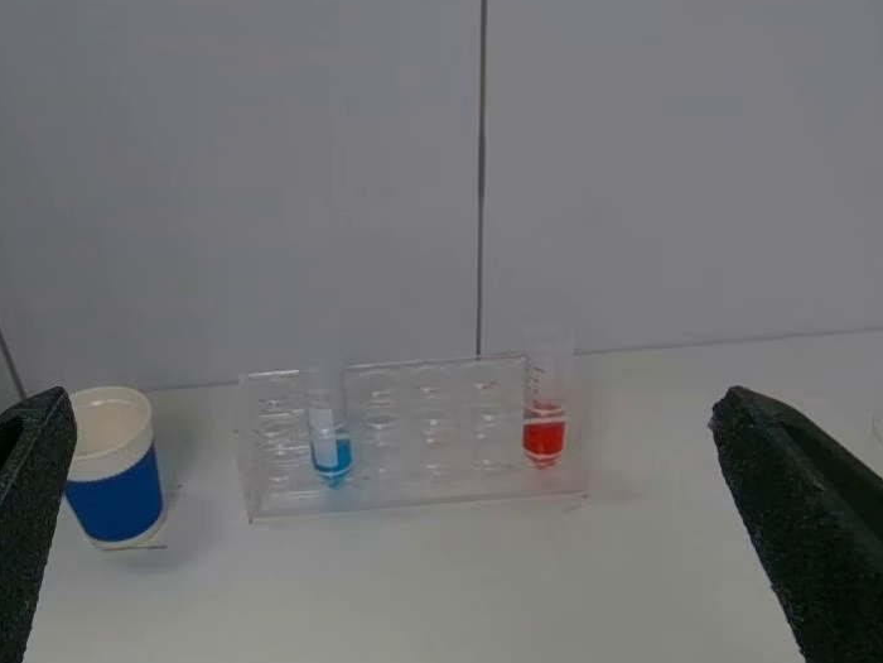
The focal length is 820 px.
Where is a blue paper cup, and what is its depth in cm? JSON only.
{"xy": [112, 488], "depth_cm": 52.5}
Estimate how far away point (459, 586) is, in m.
0.500
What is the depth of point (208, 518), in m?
0.575
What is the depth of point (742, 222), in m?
0.623
